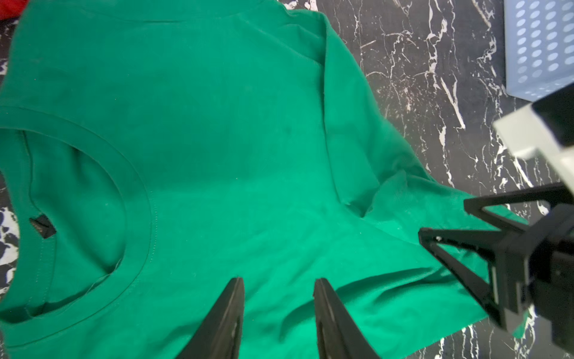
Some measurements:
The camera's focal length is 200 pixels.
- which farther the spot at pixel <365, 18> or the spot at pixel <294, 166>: the spot at pixel <365, 18>
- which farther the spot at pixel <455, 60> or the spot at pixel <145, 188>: the spot at pixel <455, 60>
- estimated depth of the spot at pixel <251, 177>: 213 mm
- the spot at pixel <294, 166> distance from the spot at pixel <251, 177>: 49 mm
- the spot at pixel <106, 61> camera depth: 186 mm
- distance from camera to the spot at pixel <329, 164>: 237 mm
